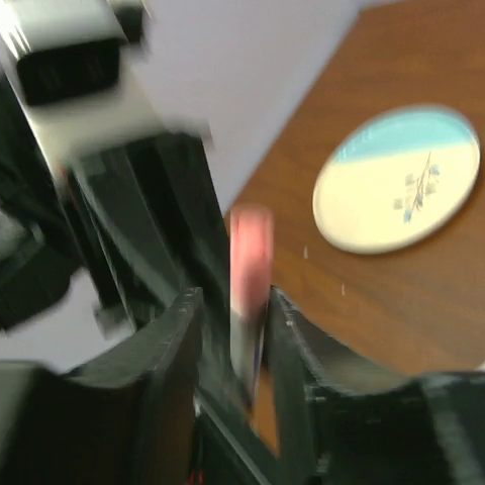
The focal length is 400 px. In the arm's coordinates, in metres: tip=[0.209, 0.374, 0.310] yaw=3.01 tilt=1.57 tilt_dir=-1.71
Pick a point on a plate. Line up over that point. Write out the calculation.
Plate: at (401, 176)
Spot straight below the gripper: (470, 447)
Gap right in the picture: about 0.033 m (as if seen from straight overhead; perspective puts the point's pixel left of the landing spot)
Gap up in the picture: about 0.295 m
Picture right, in the arm's axes = (cos(yaw), sin(yaw)) = (cos(3.01), sin(3.01)) = (-0.991, 0.131)
Picture up, in the arm's axes = (-sin(yaw), cos(yaw)) = (-0.131, -0.991)
Move = gap right * picture right + gap up * picture up = 0.033 * (-0.991, 0.131) + 0.295 * (-0.131, -0.991) = (-0.071, -0.288) m
Goal = tip + move = (0.209, 0.374) + (-0.071, -0.288) = (0.138, 0.086) m
Distance to move = sqrt((-0.071)^2 + (-0.288)^2) = 0.297 m
Lined up already (within 0.02 m)? 0.297 >= 0.02, so no
